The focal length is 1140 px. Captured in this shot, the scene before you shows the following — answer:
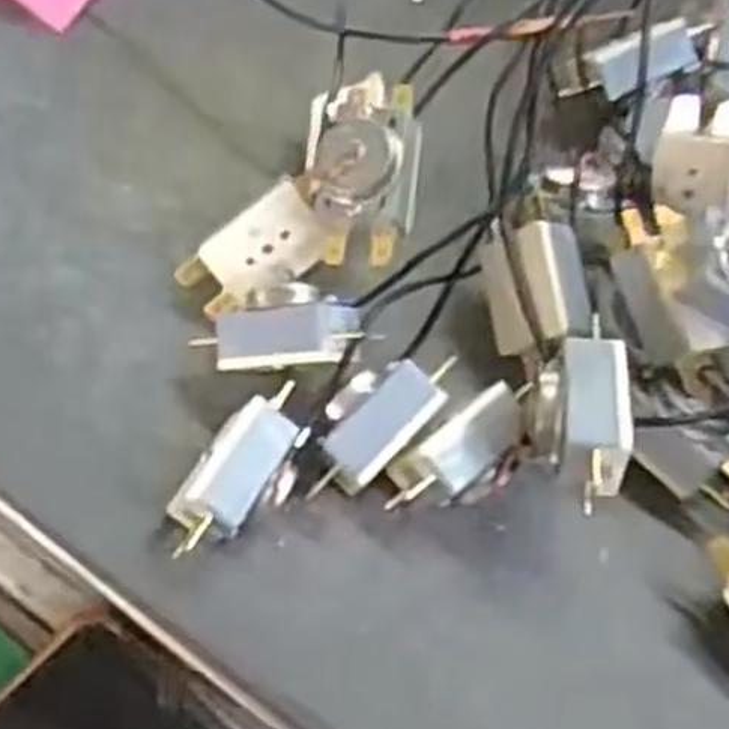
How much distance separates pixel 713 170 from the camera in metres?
0.38

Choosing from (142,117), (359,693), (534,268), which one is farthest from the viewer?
(142,117)

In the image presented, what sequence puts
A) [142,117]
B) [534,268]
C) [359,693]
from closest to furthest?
[359,693] → [534,268] → [142,117]

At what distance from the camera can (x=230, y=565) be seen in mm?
340

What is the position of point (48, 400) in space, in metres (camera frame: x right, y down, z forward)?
(-0.102, 0.012, 0.361)

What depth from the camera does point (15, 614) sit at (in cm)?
35.6

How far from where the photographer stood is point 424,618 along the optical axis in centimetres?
34.2

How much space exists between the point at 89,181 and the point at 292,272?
92 mm

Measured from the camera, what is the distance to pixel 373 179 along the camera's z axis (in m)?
0.35

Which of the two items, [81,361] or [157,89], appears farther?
[157,89]

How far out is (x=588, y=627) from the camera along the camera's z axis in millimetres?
347

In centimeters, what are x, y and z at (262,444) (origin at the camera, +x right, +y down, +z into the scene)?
(-3.0, 2.3, 33.2)

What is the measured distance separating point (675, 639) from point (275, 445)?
13.2 cm

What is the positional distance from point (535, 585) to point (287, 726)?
0.09m

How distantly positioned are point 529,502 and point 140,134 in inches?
7.65

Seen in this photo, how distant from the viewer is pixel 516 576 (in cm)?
35.2

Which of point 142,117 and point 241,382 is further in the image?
point 142,117

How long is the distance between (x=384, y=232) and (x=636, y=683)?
5.99 inches

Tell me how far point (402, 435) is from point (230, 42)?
0.647 feet

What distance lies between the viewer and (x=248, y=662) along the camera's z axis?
0.33 m

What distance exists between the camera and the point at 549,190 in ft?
1.30

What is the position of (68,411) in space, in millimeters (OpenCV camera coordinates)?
(-95, 15, 359)
